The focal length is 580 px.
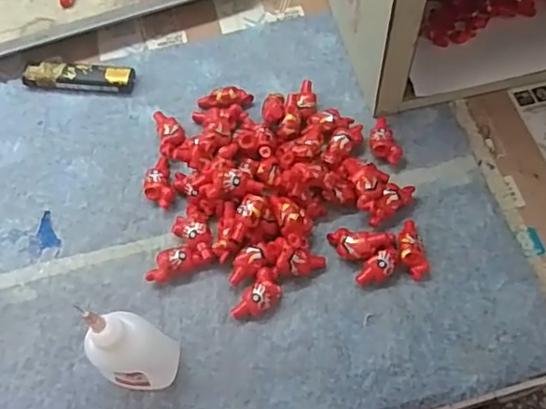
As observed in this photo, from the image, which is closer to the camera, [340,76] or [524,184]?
[524,184]

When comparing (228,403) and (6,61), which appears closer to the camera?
(228,403)

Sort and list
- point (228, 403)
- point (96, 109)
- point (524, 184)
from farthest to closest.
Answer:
point (96, 109) → point (524, 184) → point (228, 403)

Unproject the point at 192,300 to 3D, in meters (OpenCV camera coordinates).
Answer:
(-0.049, 0.059, 0.363)

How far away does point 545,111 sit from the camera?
1.353 feet

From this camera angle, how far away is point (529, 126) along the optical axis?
0.408 m

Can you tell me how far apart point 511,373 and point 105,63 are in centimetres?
35.2

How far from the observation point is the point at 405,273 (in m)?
0.363

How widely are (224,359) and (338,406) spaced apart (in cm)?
7.1

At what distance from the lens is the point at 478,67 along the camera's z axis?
1.357 ft

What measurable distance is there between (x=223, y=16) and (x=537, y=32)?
24.2 centimetres

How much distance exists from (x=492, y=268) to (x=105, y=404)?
24.4cm

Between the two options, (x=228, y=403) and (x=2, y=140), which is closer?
(x=228, y=403)

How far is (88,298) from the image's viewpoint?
365 millimetres

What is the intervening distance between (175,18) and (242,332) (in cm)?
25.9

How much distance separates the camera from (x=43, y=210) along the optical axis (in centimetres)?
39.3

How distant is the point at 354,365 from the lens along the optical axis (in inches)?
13.38

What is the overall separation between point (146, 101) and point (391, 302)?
0.227 meters

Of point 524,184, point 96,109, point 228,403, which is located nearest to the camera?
point 228,403

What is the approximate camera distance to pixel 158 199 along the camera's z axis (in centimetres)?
38.5

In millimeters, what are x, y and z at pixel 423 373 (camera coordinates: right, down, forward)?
(87, 97, 336)

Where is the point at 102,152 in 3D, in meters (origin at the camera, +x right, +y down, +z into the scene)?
(-0.119, -0.037, 0.411)

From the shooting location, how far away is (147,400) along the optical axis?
0.338 meters
